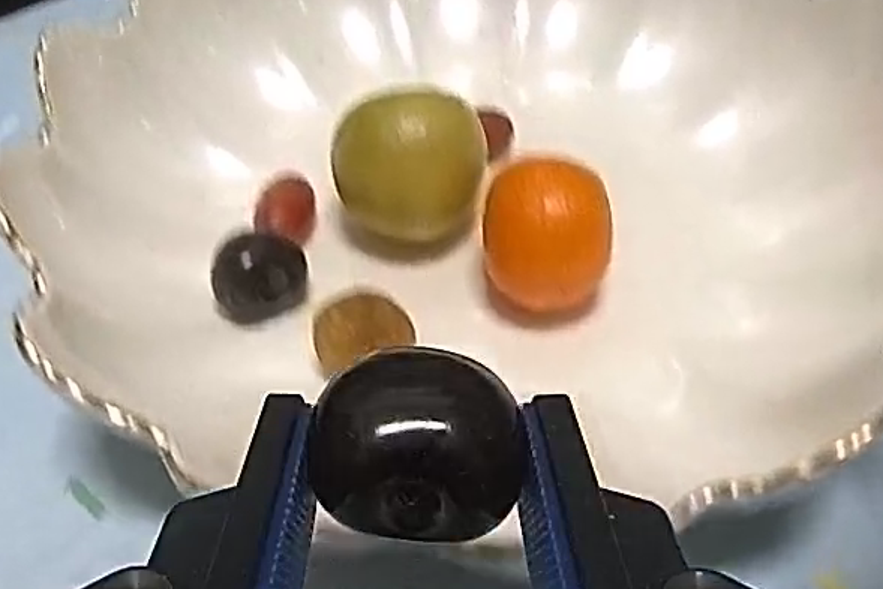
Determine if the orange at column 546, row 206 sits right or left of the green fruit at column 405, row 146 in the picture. Right.
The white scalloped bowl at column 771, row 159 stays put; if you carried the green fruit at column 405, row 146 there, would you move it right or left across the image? Right.
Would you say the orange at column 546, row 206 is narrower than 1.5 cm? No.
